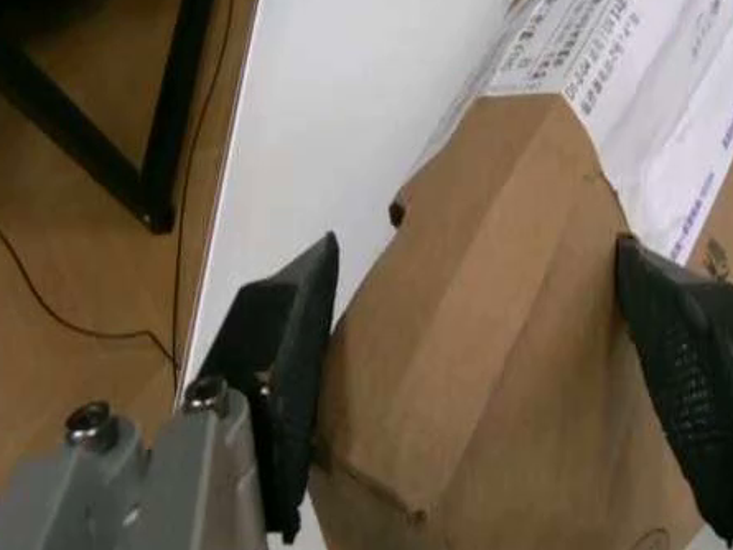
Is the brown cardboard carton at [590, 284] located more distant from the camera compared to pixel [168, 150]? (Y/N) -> N.
